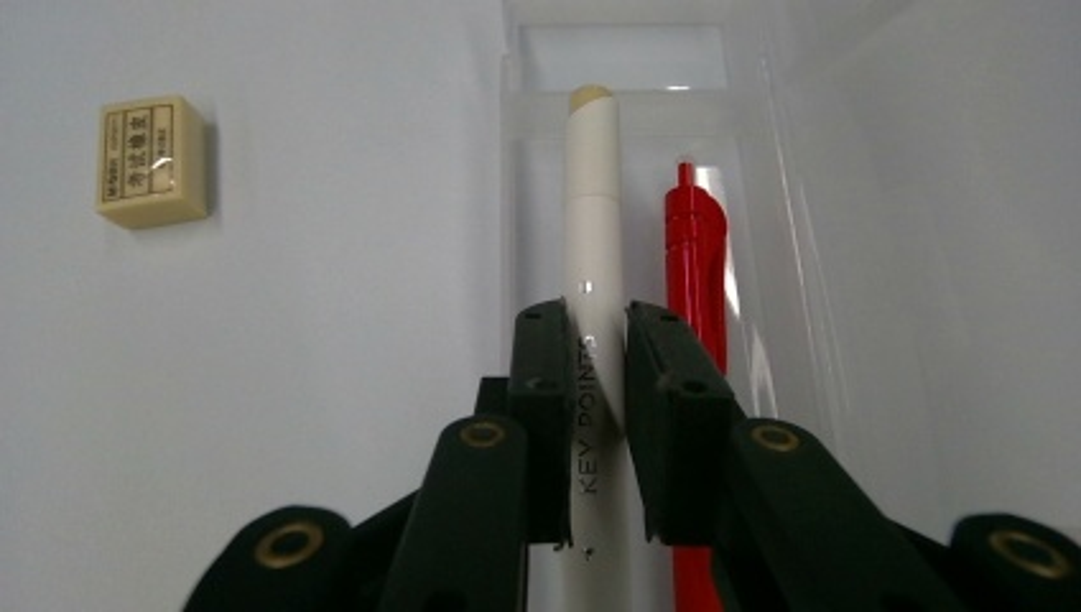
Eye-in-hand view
Q: If the image were displayed upside down on a monitor, which of the red pen at (697, 223) or the slim white plastic pen at (595, 559) would a viewer see further down the screen?
A: The red pen.
Q: With +z pointing forward from the camera, does the slim white plastic pen at (595, 559) have the lesser z coordinate compared with the red pen at (697, 223)?
A: Yes.
Q: If a photographer sorted just the slim white plastic pen at (595, 559) and the red pen at (697, 223) into near and far layers, would the red pen at (697, 223) go in the background or the foreground?
A: The background.
